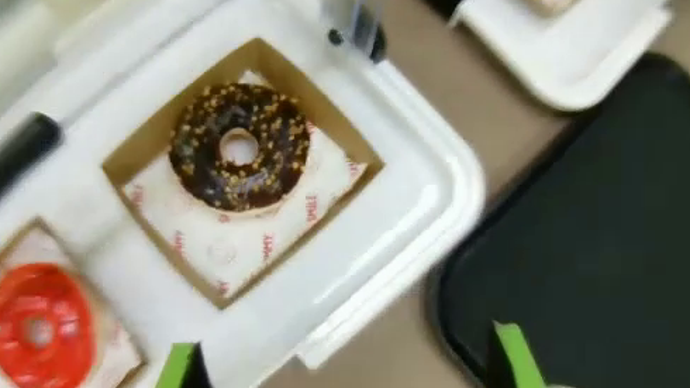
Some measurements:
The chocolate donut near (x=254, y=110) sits 32.9 cm from the camera.
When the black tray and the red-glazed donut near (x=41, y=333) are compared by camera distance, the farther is the black tray.
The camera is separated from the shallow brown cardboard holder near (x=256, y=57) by 35.3 cm.
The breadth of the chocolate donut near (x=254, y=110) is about 8.9 cm.
